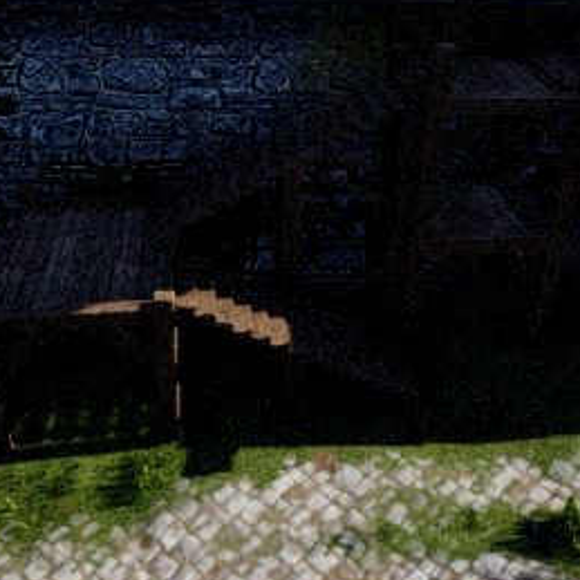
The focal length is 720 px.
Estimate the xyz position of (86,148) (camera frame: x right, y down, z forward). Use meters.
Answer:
(-4.57, -3.33, 16.17)

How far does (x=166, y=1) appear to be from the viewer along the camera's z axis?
14.0 m

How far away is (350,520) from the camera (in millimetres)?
12768

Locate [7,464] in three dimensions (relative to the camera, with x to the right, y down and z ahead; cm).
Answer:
(-491, 287, 1366)

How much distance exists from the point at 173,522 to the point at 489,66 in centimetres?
1068

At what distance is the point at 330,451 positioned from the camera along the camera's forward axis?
13.9 metres

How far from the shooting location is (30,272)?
1317 cm

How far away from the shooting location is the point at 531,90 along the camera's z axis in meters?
13.4

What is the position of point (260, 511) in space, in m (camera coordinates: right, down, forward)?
(-0.43, 3.53, 12.91)

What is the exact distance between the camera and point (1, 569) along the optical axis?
12301mm

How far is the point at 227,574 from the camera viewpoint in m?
12.1

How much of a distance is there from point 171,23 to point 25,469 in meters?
8.96

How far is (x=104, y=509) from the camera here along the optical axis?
13137 millimetres

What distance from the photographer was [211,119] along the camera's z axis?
1609cm

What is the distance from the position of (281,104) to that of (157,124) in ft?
9.28

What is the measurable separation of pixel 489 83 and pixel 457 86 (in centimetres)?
72
